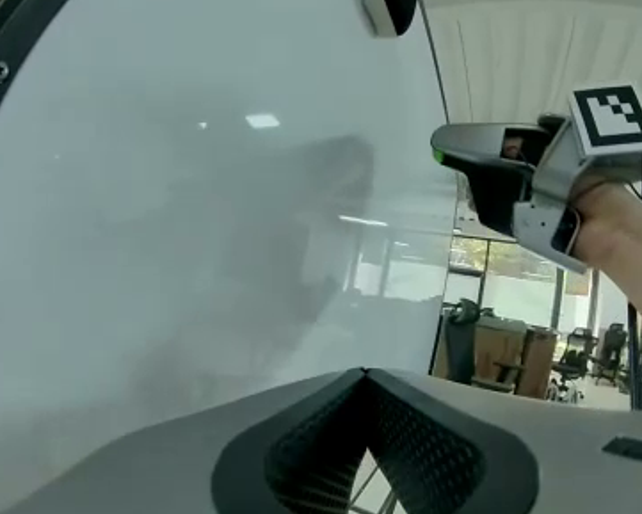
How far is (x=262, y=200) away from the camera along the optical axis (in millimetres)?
150

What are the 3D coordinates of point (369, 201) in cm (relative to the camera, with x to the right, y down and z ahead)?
(4.8, -5.7, 26.8)

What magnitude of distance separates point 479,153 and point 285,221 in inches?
6.71

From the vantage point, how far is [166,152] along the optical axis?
100 millimetres

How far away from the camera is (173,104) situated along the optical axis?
96mm

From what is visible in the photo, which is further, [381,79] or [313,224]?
[381,79]

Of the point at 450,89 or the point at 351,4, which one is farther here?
the point at 450,89

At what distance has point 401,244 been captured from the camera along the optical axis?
39.6 cm

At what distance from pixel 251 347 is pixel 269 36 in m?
0.181

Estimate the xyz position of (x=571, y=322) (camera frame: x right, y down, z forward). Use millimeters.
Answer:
(4042, 1207, 3236)

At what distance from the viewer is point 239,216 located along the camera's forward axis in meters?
0.139

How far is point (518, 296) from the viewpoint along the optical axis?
382.6 centimetres

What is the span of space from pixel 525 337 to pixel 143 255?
95.83 inches

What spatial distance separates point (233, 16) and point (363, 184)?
18.0 centimetres

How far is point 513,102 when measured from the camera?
164.1cm

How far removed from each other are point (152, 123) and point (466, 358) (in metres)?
1.887

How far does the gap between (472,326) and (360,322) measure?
1.709m

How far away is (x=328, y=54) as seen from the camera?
16.7cm

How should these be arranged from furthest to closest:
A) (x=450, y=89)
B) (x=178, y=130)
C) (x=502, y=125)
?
1. (x=450, y=89)
2. (x=502, y=125)
3. (x=178, y=130)

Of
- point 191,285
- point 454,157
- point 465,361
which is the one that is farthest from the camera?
point 465,361

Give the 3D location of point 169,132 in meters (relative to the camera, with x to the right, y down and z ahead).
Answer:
(-0.063, -0.049, 0.099)

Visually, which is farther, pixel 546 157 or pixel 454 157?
pixel 454 157

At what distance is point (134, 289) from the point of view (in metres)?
0.100
